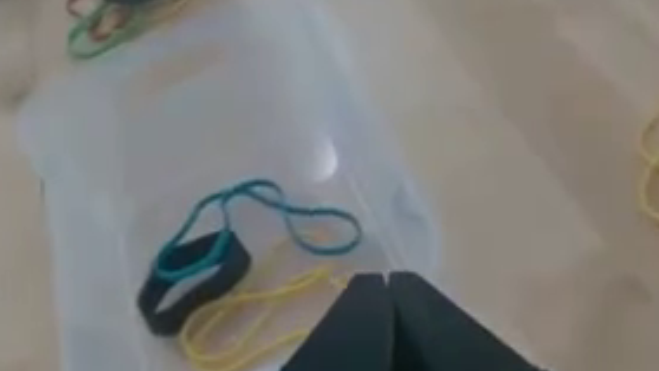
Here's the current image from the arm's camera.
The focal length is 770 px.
How far away does the bin located at (218, 180) sit from the point where this was shot, in cm? Just the number.
=> 39.6
Nearer to camera: the spot at (126, 133), or the spot at (329, 159)?
=> spot at (329, 159)
how far away is the spot at (109, 261) from the camera in this shot
Measure in cm. Just the number.
=> 38.0
Figure out whether the spot at (284, 43) or the spot at (53, 268) is nearer the camera.
=> spot at (53, 268)
how far away is the spot at (154, 336) from the camera in this shot
Measure in cm. Just the number.
=> 33.6
From where this photo was taken, how far away is the spot at (237, 192), in cm? Just the number.
=> 38.1
